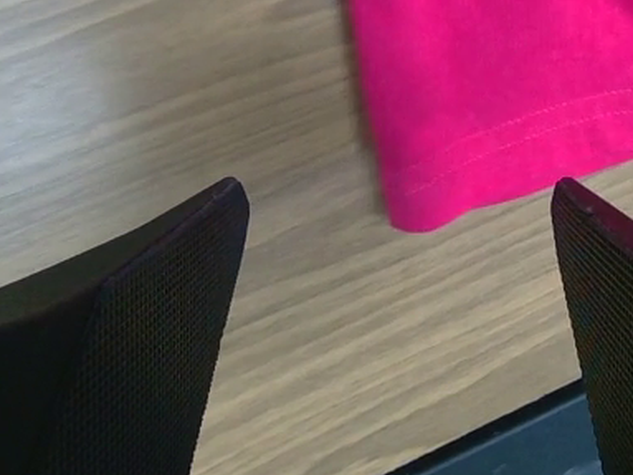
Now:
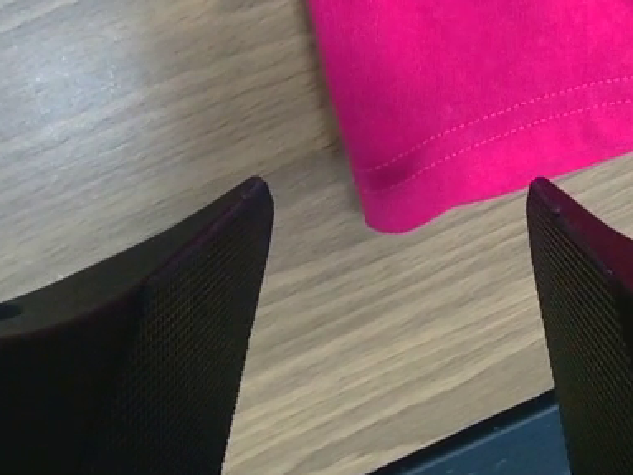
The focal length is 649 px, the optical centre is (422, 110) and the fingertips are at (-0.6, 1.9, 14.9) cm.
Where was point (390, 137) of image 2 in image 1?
[418, 142]
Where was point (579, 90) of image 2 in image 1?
[587, 100]
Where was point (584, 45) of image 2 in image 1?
[593, 59]
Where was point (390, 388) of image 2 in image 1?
[401, 390]
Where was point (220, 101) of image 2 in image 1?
[264, 105]
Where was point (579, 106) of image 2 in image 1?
[587, 115]
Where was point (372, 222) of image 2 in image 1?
[398, 223]
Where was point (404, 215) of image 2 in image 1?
[429, 216]
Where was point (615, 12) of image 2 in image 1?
[621, 29]
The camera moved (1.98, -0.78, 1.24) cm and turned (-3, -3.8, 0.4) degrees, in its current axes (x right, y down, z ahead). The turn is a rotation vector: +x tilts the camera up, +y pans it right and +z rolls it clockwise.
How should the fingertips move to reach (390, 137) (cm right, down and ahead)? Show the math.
Same point in image 1: (418, 142)
Lens distortion: small
Corrected for the turn = (418, 142) rotated by (3, 3.8, -0.4) degrees = (461, 108)
Disparity in x = 461 − 390 = 71 px
Pixels from centre = 461 − 422 = 39 px
Depth = (focal length × move right − pixels from centre × move ahead) / disparity = (649 × 1.98 − 39 × 1.24) / 71 = (1285.02 − 48.36) / 71 = 1236.66 / 71 = 17.4 cm
Right of the camera = (x − centre x) × depth / focal length = (390 − 422) × 17.4 / 649 = -0.9 cm
Down from the camera = (y − centre y) × depth / focal length = (137 − 110) × 17.4 / 649 = 0.7 cm
From the fingertips = (right, down, depth) − fingertips = (-0.9, 0.7, 17.4) − (-0.6, 1.9, 14.9) = (-0.3, -1.2, 2.5) cm
Between the fingers? no
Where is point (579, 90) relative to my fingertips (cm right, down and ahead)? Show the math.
Same point in image 1: (587, 100)
Lens distortion: small
Corrected for the turn = (587, 100) rotated by (3, 3.8, -0.4) degrees = (634, 64)
Disparity in x = 634 − 579 = 55 px
Pixels from centre = 634 − 422 = 212 px
Depth = (focal length × move right − pixels from centre × move ahead) / disparity = (649 × 1.98 − 212 × 1.24) / 55 = (1285.02 − 262.88) / 55 = 1022.14 / 55 = 18.6 cm
Right of the camera = (x − centre x) × depth / focal length = (579 − 422) × 18.6 / 649 = 4.5 cm
Down from the camera = (y − centre y) × depth / focal length = (90 − 110) × 18.6 / 649 = -0.6 cm
From the fingertips = (right, down, depth) − fingertips = (4.5, -0.6, 18.6) − (-0.6, 1.9, 14.9) = (5.1, -2.5, 3.7) cm
Between the fingers? no
